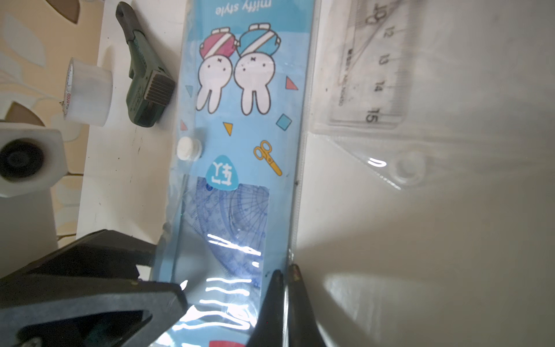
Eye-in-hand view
would 12 centimeters of forward travel leave the gripper short of the white snap button
Format: JSON

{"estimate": false}

Is the arm lined up on the white snap button, give or take 4 centimeters? Format: JSON

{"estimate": false}

Is the gripper currently to the right of the tape roll, so that it must move left? Format: JSON

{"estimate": true}

How far forward must the end effector still travel before its fingertips draw level with the tape roll? (in centimeters) Format: JSON

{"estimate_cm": 24.9}

camera view, up or down, to get the fingers pointed at the tape roll
Format: JSON

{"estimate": "up"}

